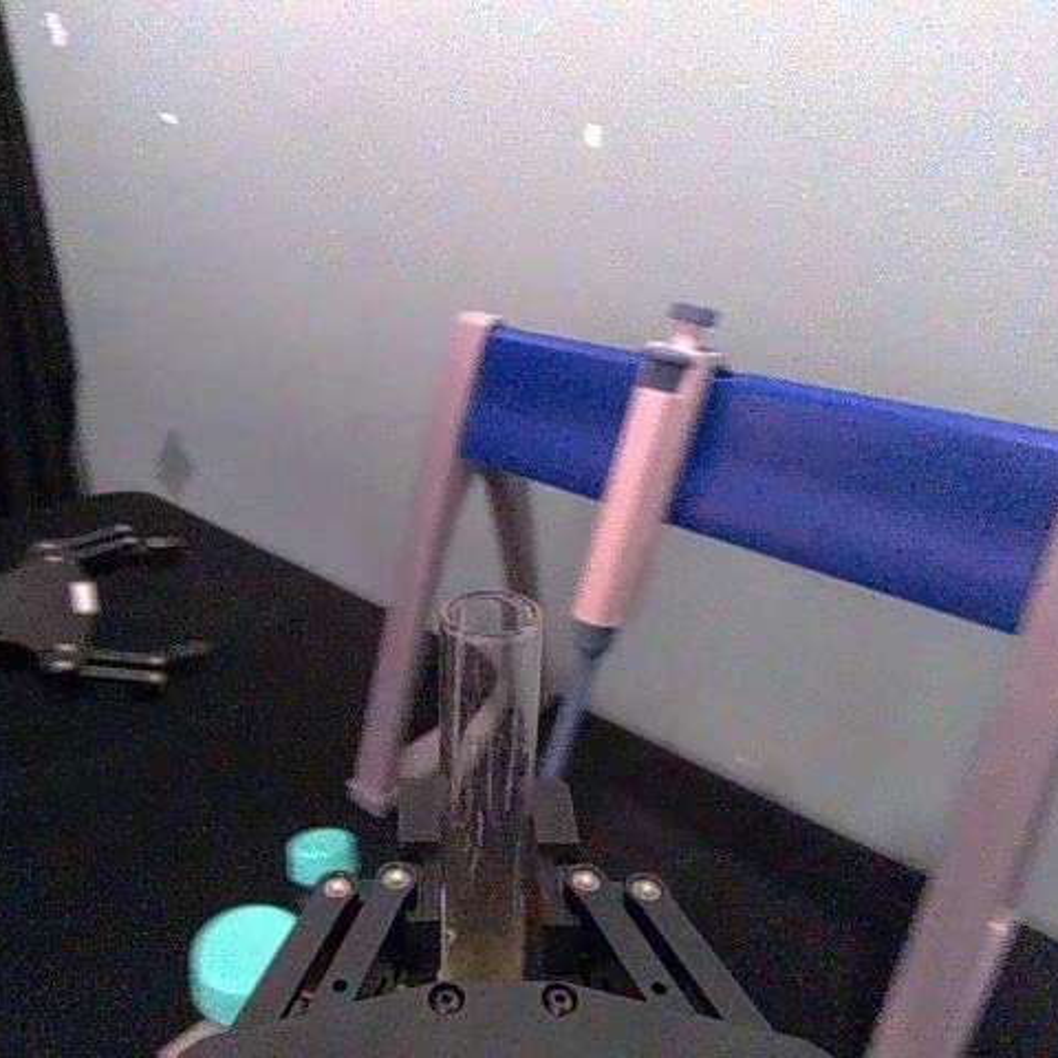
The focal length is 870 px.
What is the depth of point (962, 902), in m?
0.299
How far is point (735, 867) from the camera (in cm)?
46.5
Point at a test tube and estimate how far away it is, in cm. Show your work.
Location: (490, 832)
Endpoints: (446, 784), (530, 786)
Size in pixels = √((530 − 446)² + (786 − 784)²) = 84 px
Actual size ≈ 1.4 cm
Distance from the camera = focal length × actual size / size in pixels = 870 × 1.4 / 84 = 14.5 cm
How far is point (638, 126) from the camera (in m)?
0.465
